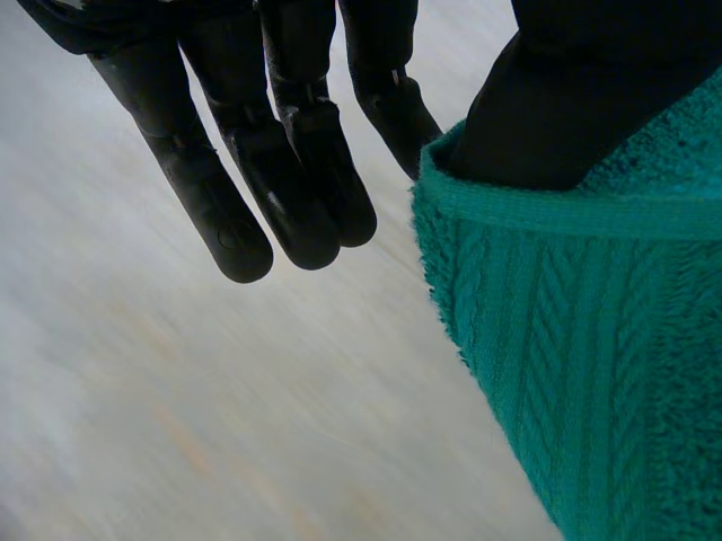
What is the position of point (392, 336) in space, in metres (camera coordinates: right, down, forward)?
(0.036, 0.075, 0.538)

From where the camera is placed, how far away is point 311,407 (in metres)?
0.516

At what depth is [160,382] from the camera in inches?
21.76

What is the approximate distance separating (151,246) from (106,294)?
0.296 ft

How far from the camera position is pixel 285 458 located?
49.6 centimetres

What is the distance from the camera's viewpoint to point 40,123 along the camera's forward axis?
2.532 feet

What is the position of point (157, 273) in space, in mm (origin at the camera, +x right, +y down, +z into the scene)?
(-287, -1, 619)

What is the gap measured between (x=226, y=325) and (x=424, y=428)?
280 mm

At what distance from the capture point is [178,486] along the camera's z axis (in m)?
0.499

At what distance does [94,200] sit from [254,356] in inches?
15.13

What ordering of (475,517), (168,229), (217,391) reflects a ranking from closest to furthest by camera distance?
(475,517) → (217,391) → (168,229)

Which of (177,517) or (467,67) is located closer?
(177,517)

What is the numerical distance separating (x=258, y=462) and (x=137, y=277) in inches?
12.34

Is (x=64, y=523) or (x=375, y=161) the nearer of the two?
(x=64, y=523)

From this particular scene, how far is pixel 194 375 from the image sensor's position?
0.551 meters

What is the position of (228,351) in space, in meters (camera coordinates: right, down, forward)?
(-0.169, 0.097, 0.558)

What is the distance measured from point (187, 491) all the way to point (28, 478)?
0.668 ft

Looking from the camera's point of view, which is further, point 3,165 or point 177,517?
point 3,165

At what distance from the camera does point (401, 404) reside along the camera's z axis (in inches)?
19.85

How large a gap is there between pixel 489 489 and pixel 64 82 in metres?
0.959

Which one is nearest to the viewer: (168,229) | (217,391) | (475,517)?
(475,517)

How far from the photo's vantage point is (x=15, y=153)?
747 mm

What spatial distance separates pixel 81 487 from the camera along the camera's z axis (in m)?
0.512
